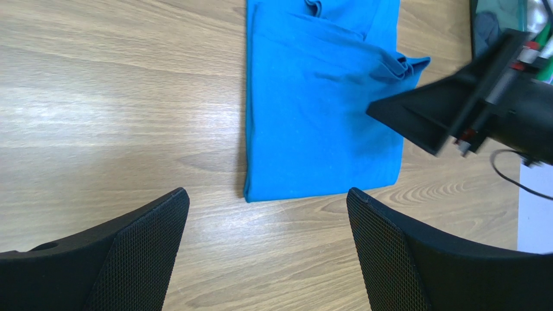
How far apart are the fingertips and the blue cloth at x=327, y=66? About 228 millimeters
